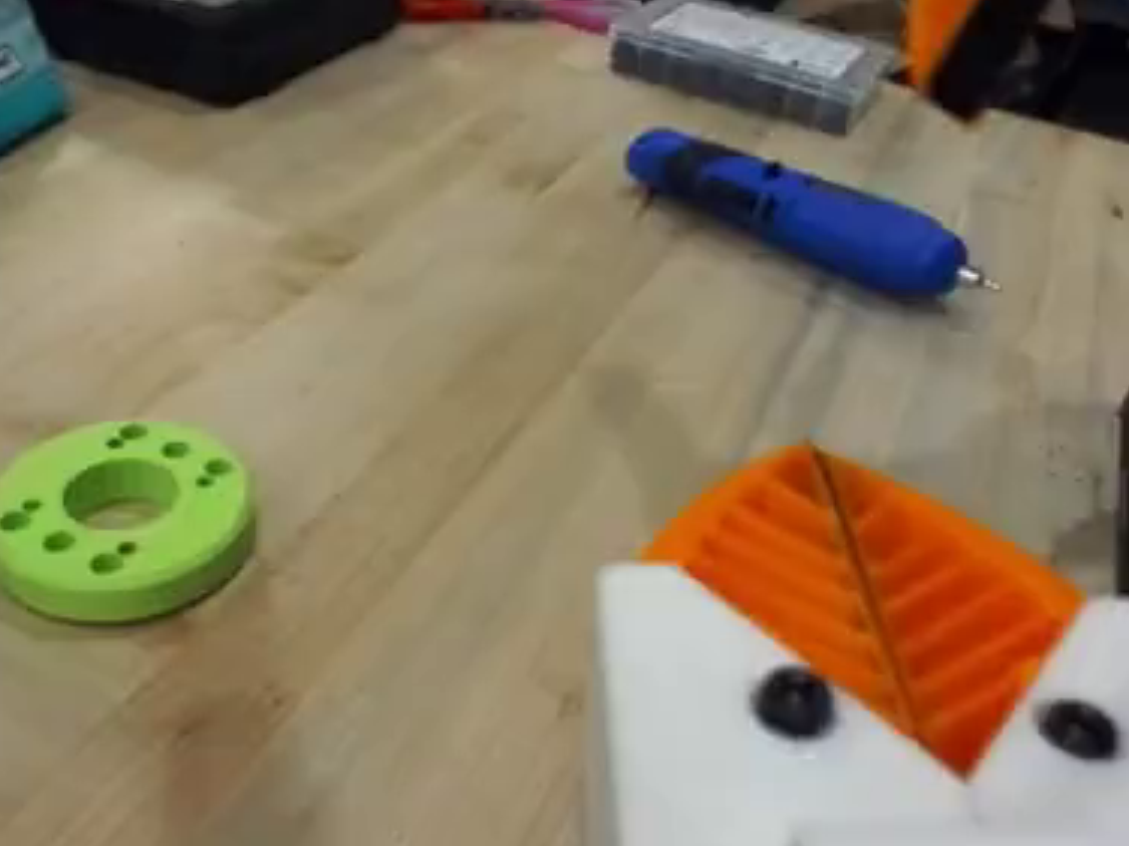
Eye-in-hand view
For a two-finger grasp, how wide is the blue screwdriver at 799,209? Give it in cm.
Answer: 4.4 cm
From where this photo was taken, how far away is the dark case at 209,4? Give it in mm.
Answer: 671 mm
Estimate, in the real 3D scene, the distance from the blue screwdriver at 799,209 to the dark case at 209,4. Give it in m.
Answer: 0.379 m
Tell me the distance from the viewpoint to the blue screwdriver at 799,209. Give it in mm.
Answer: 603 mm
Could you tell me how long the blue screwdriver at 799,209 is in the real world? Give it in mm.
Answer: 219 mm
